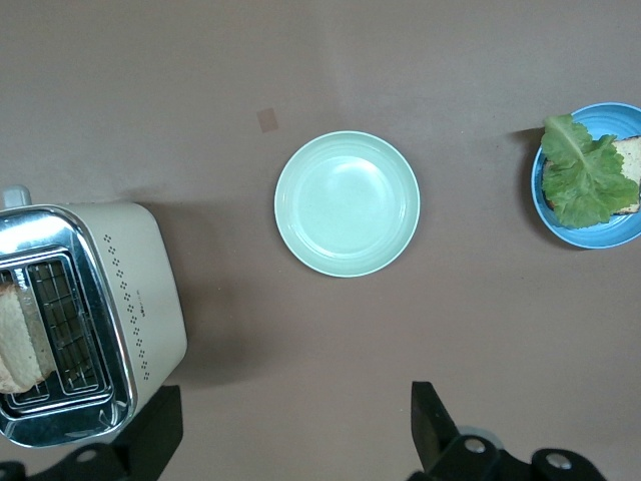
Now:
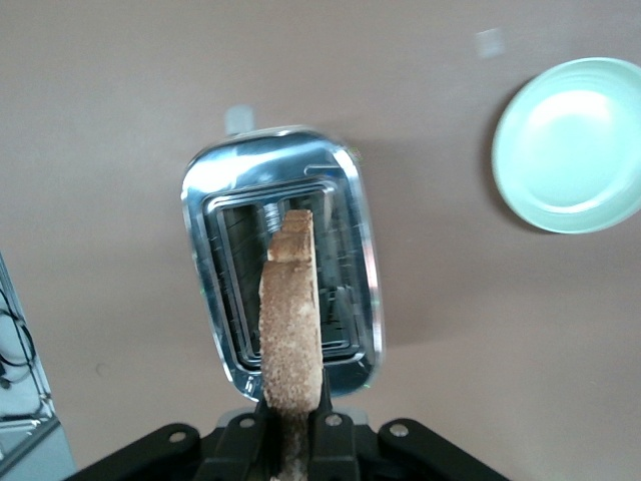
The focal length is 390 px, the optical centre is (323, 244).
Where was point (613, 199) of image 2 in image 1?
[386, 246]
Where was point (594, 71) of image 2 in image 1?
[350, 141]
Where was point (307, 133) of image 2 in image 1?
[46, 209]
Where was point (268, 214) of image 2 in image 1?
[16, 278]
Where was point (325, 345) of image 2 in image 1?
[81, 389]
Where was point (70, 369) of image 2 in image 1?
out of view
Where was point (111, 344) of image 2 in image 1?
out of view
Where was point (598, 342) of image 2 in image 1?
[399, 373]
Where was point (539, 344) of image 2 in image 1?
[347, 378]
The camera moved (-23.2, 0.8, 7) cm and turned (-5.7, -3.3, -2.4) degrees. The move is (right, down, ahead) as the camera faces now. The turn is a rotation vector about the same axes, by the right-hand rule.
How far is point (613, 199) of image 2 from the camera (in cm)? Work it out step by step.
In image 1: (386, 246)
Lens distortion: small
Without the rotation = (386, 246) rotated by (5.7, 3.3, 2.4) degrees = (410, 210)
Disparity in x = 410 - 613 = -203 px
Pixels from centre = 410 - 323 = 87 px
Depth = (focal length × move right - pixels from centre × move ahead) / disparity = (390 × (-23.2) - 87 × 7) / (-203) = (-9048 - 609) / (-203) = -9657 / (-203) = 47.6 cm
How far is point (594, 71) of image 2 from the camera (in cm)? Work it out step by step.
In image 1: (350, 141)
Lens distortion: small
Without the rotation = (350, 141) rotated by (5.7, 3.3, 2.4) degrees = (379, 99)
Disparity in x = 379 - 594 = -215 px
Pixels from centre = 379 - 323 = 56 px
Depth = (focal length × move right - pixels from centre × move ahead) / disparity = (390 × (-23.2) - 56 × 7) / (-215) = (-9048 - 392) / (-215) = -9440 / (-215) = 43.9 cm
